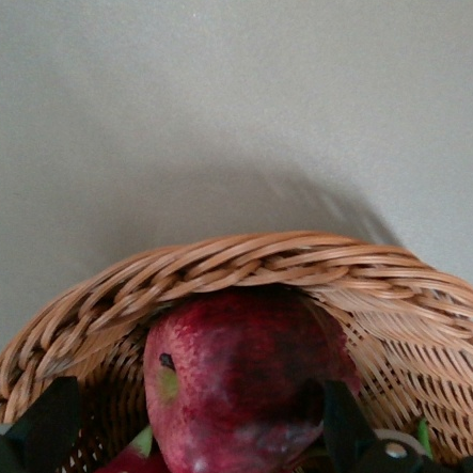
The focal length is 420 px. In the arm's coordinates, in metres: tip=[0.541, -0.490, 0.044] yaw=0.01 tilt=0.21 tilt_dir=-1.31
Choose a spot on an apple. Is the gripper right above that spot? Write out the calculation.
Apple: at (239, 403)
Spot straight below the gripper: (200, 402)
Error right in the image ≈ 0.013 m
Error up in the image ≈ 0.019 m
Image right, in the arm's axes = (cos(yaw), sin(yaw)) = (cos(0.01), sin(0.01)) = (1.000, 0.010)
Image up, in the arm's axes = (-sin(yaw), cos(yaw)) = (-0.010, 1.000)
Move = error right × image right + error up × image up = 0.013 × (1.000, 0.010) + 0.019 × (-0.010, 1.000) = (0.013, 0.019) m
New position = tip + move = (0.541, -0.490) + (0.013, 0.019) = (0.554, -0.471) m
Distance to move = √(0.013² + 0.019²) = 0.023 m
Lined up (within 0.02 m)? 0.023 ≥ 0.02, so no
